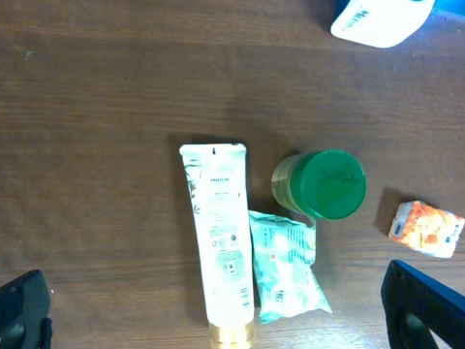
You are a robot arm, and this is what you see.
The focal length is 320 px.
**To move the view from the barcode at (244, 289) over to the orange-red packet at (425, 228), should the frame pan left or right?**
right

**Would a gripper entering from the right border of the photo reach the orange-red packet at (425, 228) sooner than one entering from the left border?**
yes

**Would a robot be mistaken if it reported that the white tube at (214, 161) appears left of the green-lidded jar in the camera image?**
no

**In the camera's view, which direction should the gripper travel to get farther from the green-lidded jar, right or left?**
left

